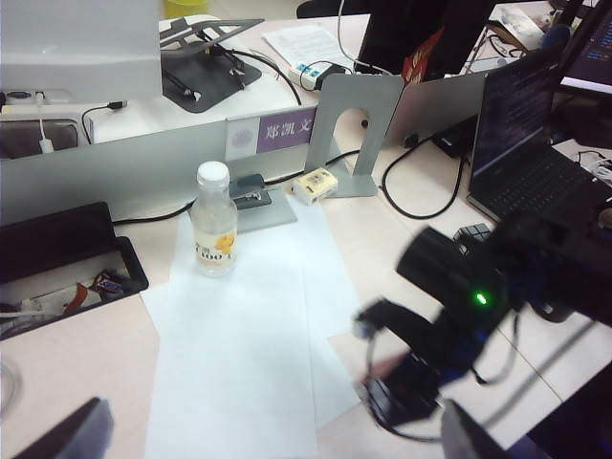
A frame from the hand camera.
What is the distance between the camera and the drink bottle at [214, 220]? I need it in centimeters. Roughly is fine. 61 cm
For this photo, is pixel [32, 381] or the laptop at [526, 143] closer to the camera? Pixel [32, 381]
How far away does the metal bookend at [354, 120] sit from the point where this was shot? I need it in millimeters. 1069 mm
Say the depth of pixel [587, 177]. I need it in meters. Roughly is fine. 1.06 m
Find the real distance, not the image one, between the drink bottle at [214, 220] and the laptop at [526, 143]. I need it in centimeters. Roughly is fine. 82 cm
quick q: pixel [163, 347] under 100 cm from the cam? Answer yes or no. Yes
